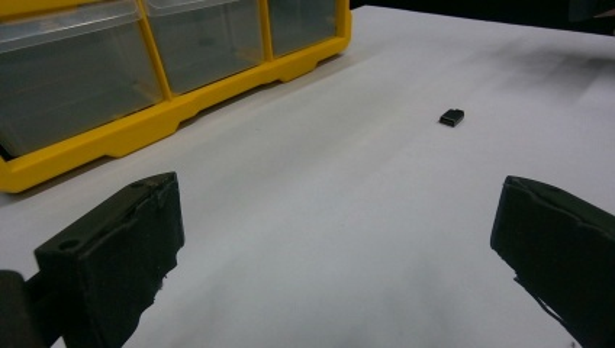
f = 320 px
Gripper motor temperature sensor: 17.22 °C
(1) Distance from camera to the tiny USB adapter at (451, 116): does it exceed 0.1 m?
Solution: yes
(2) Is pixel (135, 268) less than 0.05 m out from the lens?
Solution: no
(3) Estimate how far from the lens pixel (546, 334) is.
Solution: ~0.14 m
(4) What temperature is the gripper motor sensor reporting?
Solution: 17.22 °C
(5) How far away from the viewer does pixel (328, 306) sit?
Solution: ~0.15 m
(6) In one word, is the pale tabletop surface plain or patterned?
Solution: Plain
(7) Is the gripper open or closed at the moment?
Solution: The gripper is open, with its two fingers spread apart.
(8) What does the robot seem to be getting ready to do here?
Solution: Pick up a small object
